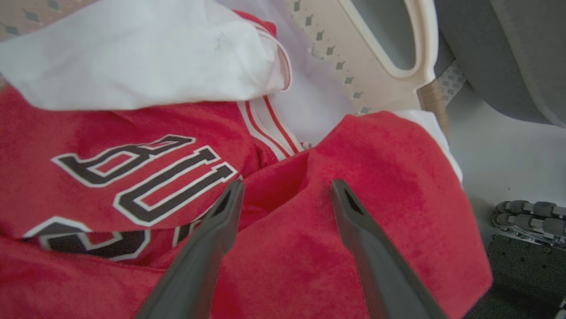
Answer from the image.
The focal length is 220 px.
(1) Estimate the camera's range to pixel (466, 137).
Solution: About 14.4 inches.
(2) Estimate the camera's range to pixel (204, 82).
Solution: About 4.9 inches.
(3) Estimate the camera's range to pixel (329, 51).
Solution: About 5.7 inches.
(4) Estimate the camera's range to pixel (479, 77).
Solution: About 10.5 inches.
